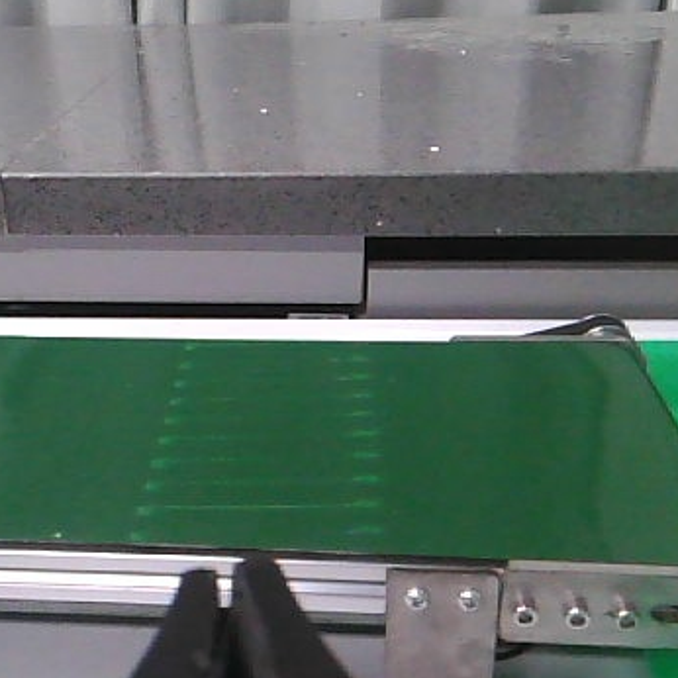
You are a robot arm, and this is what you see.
- the metal bracket located at column 443, row 612 lateral side vs the fingertips: right
- the metal bracket located at column 443, row 612 approach depth from the jaw tips: 15.2 centimeters
